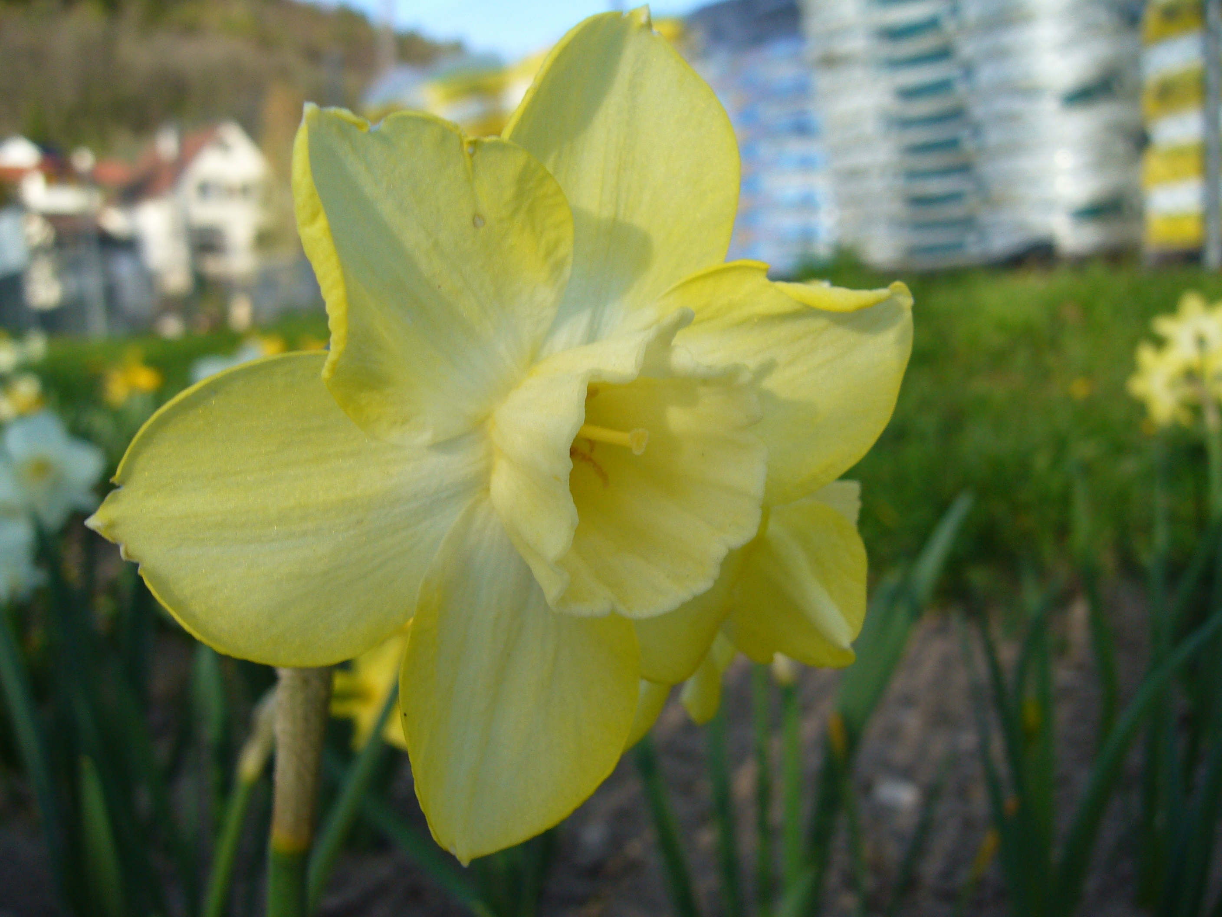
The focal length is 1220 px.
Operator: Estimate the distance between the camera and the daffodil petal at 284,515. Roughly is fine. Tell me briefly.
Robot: Roughly 14 cm from the viewpoint.
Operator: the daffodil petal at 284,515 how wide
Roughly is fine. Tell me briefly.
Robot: Close to 4 cm.
